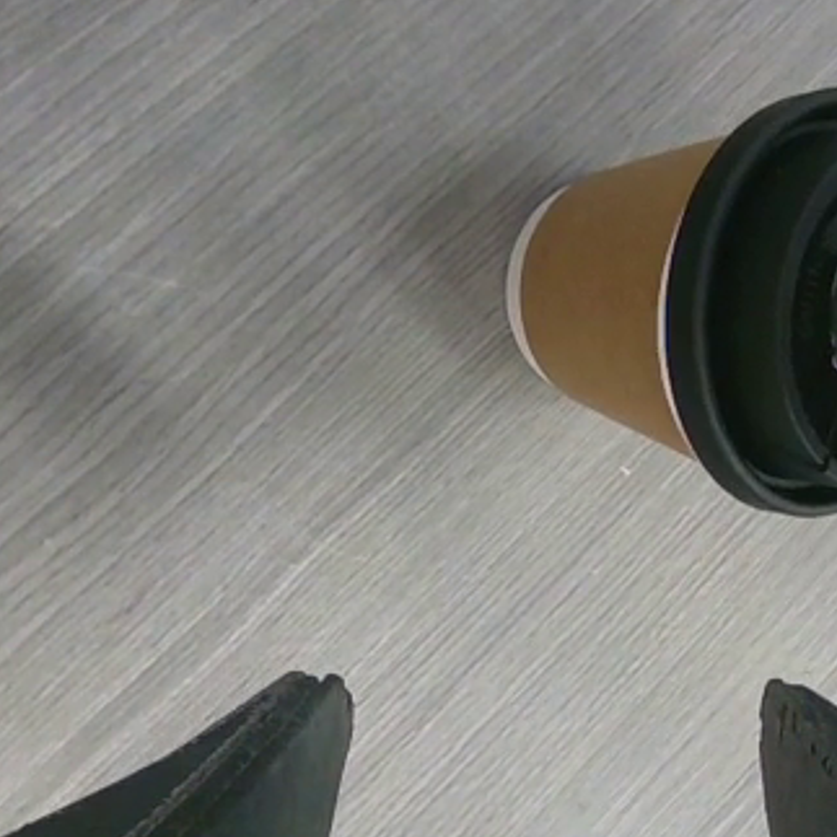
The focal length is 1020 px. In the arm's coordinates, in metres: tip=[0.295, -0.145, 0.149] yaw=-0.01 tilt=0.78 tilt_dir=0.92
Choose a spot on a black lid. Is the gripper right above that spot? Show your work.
Black lid: at (835, 242)
Where the gripper would land: (279, 514)
Offset right in the image ≈ 0.084 m
Offset up in the image ≈ 0.066 m
Image right, in the arm's axes = (cos(yaw), sin(yaw)) = (cos(-0.01), sin(-0.01)) = (1.000, -0.010)
Image up, in the arm's axes = (-sin(yaw), cos(yaw)) = (0.010, 1.000)
Move = offset right * image right + offset up * image up = 0.084 * (1.000, -0.010) + 0.066 * (0.010, 1.000) = (0.085, 0.065) m
New position = tip + move = (0.295, -0.145) + (0.085, 0.065) = (0.380, -0.080) m
Distance to move = sqrt(0.085^2 + 0.065^2) = 0.107 m
Lined up (within 0.02 m)? 0.107 >= 0.02, so no
